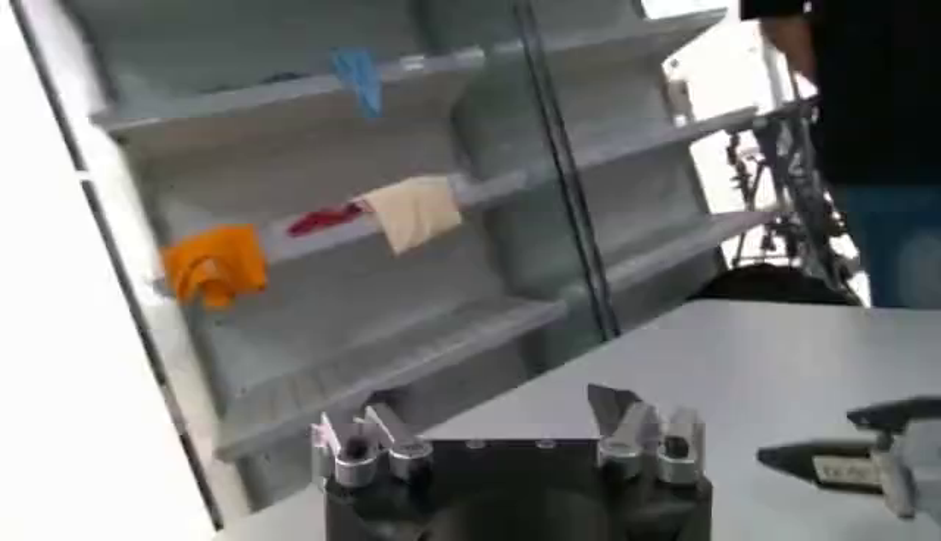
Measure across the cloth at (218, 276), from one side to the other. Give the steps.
True size: about 15.8 cm
Opposite edges: (203, 233), (229, 304)
Apparent size = sqrt((229 - 203)^2 + (304 - 233)^2) = 76 px
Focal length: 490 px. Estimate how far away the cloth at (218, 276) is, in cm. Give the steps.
Depth = focal length * true size / apparent size = 490 * 15.8 / 76 = 101.9 cm
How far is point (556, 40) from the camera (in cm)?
139.3
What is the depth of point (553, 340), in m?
1.506
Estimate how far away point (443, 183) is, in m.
1.203
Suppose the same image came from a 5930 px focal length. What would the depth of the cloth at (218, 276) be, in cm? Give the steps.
Depth = focal length * true size / apparent size = 5930 * 15.8 / 76 = 1232.8 cm
